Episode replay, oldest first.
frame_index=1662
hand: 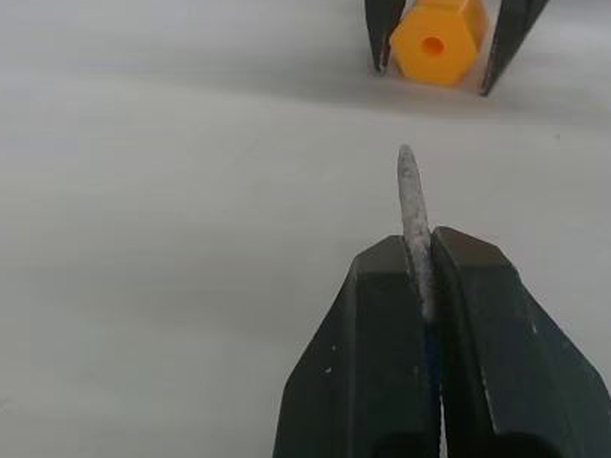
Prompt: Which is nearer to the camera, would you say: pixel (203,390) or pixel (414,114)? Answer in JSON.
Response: {"result": "pixel (203,390)"}

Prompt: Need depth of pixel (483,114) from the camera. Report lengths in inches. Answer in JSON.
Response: {"result_in": 7.7}

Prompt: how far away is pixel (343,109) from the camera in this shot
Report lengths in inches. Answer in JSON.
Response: {"result_in": 7.9}

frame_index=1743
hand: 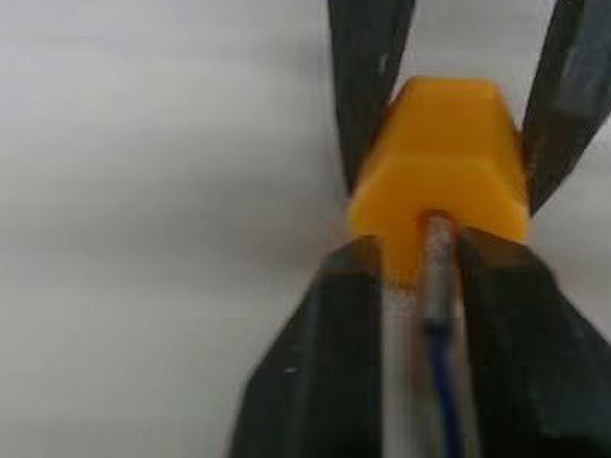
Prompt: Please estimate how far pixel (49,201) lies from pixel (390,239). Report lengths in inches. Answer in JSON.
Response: {"result_in": 2.9}

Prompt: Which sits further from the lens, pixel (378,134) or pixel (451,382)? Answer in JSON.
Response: {"result": "pixel (378,134)"}

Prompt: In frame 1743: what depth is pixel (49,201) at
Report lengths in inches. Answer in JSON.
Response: {"result_in": 5.1}

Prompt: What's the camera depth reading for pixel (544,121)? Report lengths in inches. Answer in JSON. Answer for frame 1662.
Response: {"result_in": 7.5}

